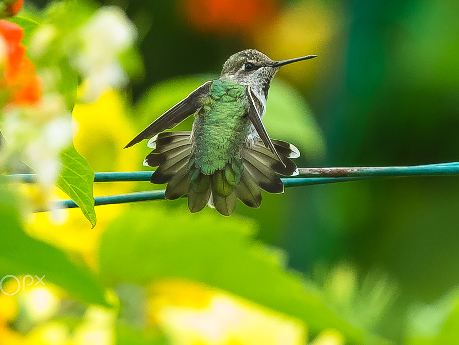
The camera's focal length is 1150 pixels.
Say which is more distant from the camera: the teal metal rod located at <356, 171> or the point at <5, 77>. teal metal rod located at <356, 171>
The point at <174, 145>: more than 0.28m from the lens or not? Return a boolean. True
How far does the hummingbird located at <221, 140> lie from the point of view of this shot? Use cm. 55.2
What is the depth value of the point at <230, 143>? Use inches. 21.8
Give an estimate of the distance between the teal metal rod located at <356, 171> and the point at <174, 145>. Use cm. 9.7
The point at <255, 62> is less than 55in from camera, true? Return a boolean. True
